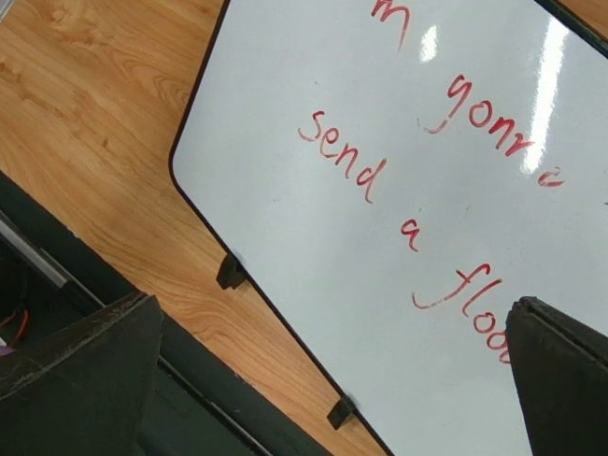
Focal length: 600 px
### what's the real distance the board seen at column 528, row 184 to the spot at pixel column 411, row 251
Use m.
~0.089 metres

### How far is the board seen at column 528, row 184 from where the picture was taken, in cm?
~31.1 centimetres

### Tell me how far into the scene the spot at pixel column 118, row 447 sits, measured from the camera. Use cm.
~12.4 centimetres

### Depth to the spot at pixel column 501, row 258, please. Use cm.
~33.1 centimetres

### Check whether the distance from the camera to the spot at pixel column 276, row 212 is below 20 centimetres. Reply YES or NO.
NO

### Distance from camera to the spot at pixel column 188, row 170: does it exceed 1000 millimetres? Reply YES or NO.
NO

